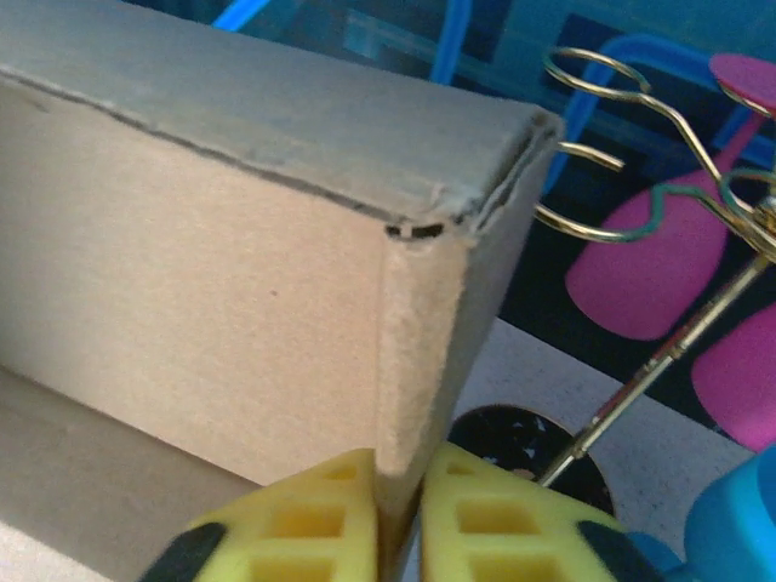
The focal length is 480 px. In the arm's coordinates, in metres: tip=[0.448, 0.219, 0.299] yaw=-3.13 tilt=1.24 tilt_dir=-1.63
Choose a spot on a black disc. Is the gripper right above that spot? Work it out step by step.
Black disc: pixel (509, 443)
Going straight down, the gripper lands at: (396, 472)
Gap right in the picture ≈ 0.155 m
Gap up in the picture ≈ 0.151 m
Picture right, in the arm's axes = (cos(yaw), sin(yaw)) = (cos(-3.13), sin(-3.13)) = (-1.000, -0.012)
Picture up, in the arm's axes = (-sin(yaw), cos(yaw)) = (0.012, -1.000)
Move = gap right × picture right + gap up × picture up = 0.155 × (-1.000, -0.012) + 0.151 × (0.012, -1.000) = (-0.153, -0.153) m
Target = tip + move = (0.448, 0.219) + (-0.153, -0.153) = (0.295, 0.066) m
Distance to move = √((-0.153)² + (-0.153)²) = 0.216 m
Lined up (within 0.02 m)? 0.216 ≥ 0.02, so no
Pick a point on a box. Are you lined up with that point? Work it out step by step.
Box: pixel (207, 268)
Going straight down, the gripper lands at: (396, 472)
Gap right in the picture ≈ -0.046 m
Gap up in the picture ≈ 0.040 m
Picture right, in the arm's axes = (cos(yaw), sin(yaw)) = (cos(-3.13), sin(-3.13)) = (-1.000, -0.012)
Picture up, in the arm's axes = (-sin(yaw), cos(yaw)) = (0.012, -1.000)
Move = gap right × picture right + gap up × picture up = -0.046 × (-1.000, -0.012) + 0.040 × (0.012, -1.000) = (0.046, -0.039) m
Target = tip + move = (0.448, 0.219) + (0.046, -0.039) = (0.494, 0.180) m
Distance to move = √(0.046² + (-0.039)²) = 0.060 m
Lined up (within 0.02 m)? 0.060 ≥ 0.02, so no
